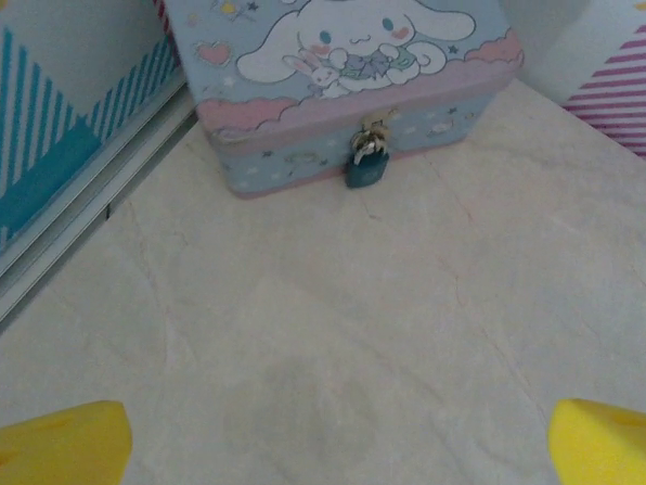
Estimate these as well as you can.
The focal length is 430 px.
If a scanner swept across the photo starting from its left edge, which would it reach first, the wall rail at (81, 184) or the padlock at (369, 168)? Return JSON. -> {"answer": "the wall rail"}
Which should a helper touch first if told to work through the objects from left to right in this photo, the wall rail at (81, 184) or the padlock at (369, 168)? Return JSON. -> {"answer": "the wall rail"}
